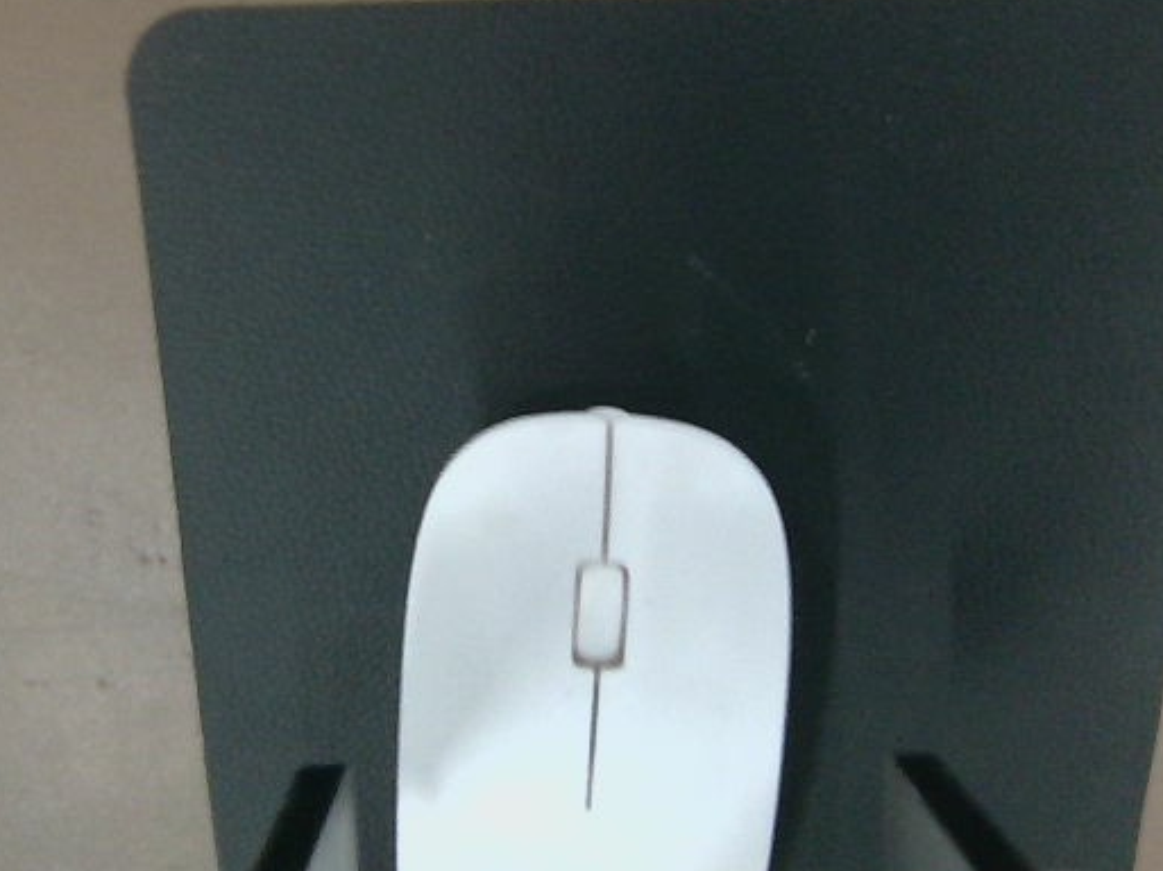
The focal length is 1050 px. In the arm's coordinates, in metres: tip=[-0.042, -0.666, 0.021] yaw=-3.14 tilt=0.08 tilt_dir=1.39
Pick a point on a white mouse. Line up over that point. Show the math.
White mouse: at (595, 692)
Going straight down, the gripper lands at: (612, 795)
Error right in the image ~ -0.003 m
Error up in the image ~ 0.018 m
Image right, in the arm's axes = (cos(yaw), sin(yaw)) = (cos(-3.14), sin(-3.14)) = (-1.000, -0.002)
Image up, in the arm's axes = (-sin(yaw), cos(yaw)) = (0.002, -1.000)
Move = error right * image right + error up * image up = -0.003 * (-1.000, -0.002) + 0.018 * (0.002, -1.000) = (0.003, -0.018) m
Goal = tip + move = (-0.042, -0.666) + (0.003, -0.018) = (-0.039, -0.684) m
Distance to move = sqrt(0.003**2 + (-0.018)**2) = 0.018 m
Lined up before moving (within 0.02 m)? 0.018 < 0.02, so yes
